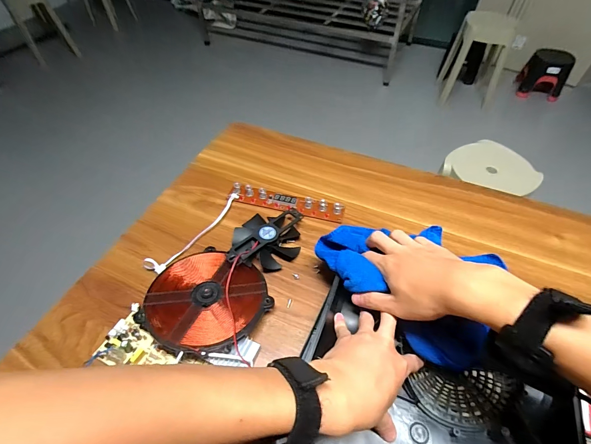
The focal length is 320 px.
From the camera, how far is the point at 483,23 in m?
1.764

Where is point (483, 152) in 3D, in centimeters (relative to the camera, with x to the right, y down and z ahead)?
(62.0, -23.1, 105.6)

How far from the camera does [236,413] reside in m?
0.202

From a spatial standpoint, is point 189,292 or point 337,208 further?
point 337,208

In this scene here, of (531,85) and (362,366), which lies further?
(531,85)

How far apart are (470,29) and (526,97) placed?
72.5 cm

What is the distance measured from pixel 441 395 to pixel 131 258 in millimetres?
457

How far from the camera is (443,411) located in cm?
34.8

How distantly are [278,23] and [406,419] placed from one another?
2.719 m

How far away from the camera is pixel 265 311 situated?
0.441 meters

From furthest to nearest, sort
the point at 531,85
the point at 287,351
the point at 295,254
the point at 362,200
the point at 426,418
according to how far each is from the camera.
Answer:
the point at 531,85
the point at 362,200
the point at 295,254
the point at 287,351
the point at 426,418

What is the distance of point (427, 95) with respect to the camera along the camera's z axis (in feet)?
8.229

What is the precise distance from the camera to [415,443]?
0.333m

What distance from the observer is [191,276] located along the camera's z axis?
0.449 meters

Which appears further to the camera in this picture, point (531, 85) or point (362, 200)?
point (531, 85)

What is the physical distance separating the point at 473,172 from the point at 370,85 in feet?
5.045

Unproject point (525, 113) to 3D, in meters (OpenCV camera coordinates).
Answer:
(1.566, -0.740, 2.176)

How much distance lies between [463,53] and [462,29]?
0.135 meters

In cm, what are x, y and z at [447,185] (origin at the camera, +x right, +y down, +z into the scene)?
(27.8, -6.7, 58.4)

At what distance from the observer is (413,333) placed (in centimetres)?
36.1

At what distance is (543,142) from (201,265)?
243.7cm

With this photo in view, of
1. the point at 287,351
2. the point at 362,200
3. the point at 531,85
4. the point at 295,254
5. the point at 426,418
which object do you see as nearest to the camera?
the point at 426,418

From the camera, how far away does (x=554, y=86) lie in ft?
6.751
